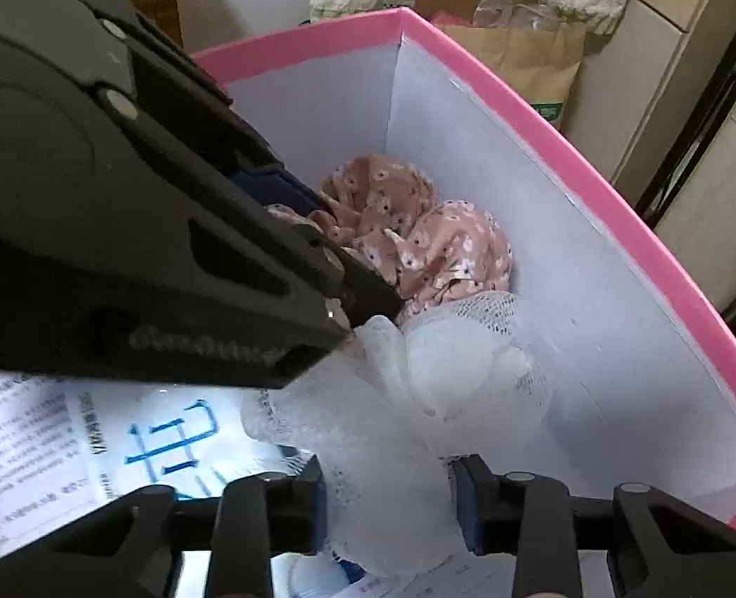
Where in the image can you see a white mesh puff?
(420, 384)

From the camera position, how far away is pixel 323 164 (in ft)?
0.740

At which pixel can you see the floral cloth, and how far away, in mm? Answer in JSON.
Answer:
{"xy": [427, 243], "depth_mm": 163}

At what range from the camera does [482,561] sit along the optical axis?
0.172 m

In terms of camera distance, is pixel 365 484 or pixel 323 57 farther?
pixel 323 57

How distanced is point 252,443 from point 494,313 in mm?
94

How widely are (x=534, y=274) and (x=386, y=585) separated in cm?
12.2

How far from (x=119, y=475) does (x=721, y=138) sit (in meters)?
0.860

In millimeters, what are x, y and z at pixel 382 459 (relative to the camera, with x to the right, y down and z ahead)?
(3, 36, 114)

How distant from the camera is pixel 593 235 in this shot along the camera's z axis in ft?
0.480

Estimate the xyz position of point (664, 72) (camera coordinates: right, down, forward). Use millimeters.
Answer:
(536, -428, 790)

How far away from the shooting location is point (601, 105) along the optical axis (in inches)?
37.94

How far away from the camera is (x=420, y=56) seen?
0.185 metres

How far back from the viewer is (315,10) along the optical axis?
709mm

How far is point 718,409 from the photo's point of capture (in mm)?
119

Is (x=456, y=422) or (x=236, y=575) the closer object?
(x=236, y=575)

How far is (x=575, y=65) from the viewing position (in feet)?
2.714

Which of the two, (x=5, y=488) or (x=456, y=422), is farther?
(x=5, y=488)

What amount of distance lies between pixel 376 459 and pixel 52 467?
0.150 m
